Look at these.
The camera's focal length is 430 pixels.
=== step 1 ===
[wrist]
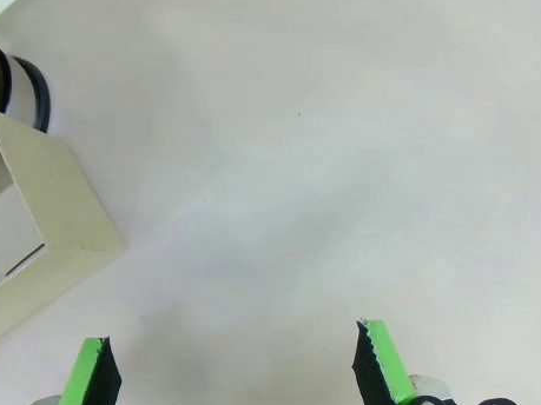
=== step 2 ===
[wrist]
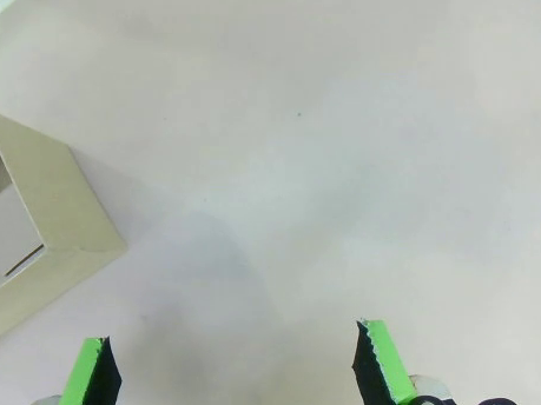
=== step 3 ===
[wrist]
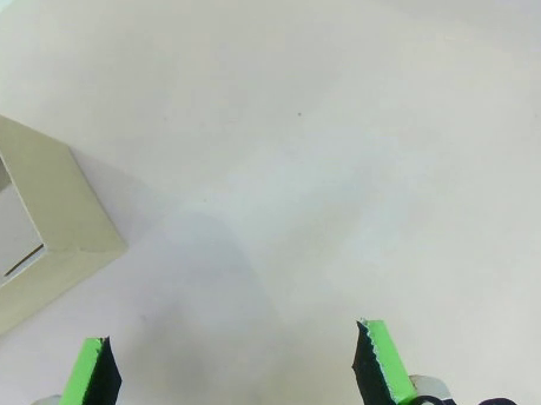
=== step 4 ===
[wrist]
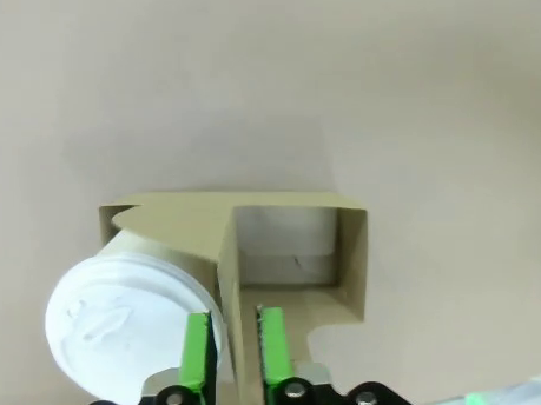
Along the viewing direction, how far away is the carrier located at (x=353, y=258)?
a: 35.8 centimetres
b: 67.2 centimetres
a
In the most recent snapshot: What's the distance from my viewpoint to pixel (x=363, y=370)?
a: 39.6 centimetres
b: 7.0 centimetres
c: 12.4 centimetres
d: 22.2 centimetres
a
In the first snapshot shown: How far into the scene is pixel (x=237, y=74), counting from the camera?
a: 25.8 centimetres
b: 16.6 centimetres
a
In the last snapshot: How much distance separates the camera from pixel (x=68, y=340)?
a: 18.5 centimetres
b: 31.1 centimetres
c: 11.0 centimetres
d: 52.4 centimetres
a
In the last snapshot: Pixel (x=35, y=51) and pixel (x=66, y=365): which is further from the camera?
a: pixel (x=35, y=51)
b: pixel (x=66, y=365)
a
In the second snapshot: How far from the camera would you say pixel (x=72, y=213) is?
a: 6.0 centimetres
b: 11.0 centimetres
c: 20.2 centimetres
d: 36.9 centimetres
c
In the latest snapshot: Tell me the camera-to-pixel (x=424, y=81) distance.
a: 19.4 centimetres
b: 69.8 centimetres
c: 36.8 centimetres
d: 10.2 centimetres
c
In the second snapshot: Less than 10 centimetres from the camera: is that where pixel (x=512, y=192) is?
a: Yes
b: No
b
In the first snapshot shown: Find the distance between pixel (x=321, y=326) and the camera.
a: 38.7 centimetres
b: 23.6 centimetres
b
